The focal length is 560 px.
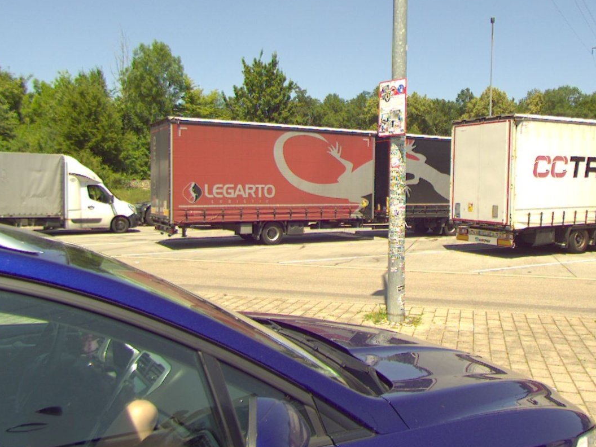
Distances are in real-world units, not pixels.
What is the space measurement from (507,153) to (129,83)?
1280 inches

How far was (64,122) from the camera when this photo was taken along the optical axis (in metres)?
37.2

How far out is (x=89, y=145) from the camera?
38576 mm

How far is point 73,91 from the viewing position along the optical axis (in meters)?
38.2

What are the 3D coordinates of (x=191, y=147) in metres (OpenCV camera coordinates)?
(-3.35, -2.31, 17.75)

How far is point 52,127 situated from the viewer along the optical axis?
127 feet

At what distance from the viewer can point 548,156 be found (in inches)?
640

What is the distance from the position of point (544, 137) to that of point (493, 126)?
66.0 inches

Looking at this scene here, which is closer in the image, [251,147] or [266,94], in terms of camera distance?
[251,147]

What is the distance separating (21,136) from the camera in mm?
37755

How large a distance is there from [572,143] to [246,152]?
33.9 ft

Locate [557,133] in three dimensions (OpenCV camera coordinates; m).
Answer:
(7.79, -2.60, 16.30)

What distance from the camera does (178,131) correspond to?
17406 millimetres

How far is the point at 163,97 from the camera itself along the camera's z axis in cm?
4104

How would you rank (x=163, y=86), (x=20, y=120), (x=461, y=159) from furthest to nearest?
(x=20, y=120) > (x=163, y=86) > (x=461, y=159)

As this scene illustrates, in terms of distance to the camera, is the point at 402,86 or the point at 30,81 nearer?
the point at 402,86

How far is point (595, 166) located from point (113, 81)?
3883cm

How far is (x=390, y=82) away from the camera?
21.2 feet

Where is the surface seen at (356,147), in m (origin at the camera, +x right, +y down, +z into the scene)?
(2.20, -2.73, 20.61)

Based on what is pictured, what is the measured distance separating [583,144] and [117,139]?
30131 millimetres

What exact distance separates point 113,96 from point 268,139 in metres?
32.1

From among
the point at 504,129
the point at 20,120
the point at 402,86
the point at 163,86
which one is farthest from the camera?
the point at 20,120
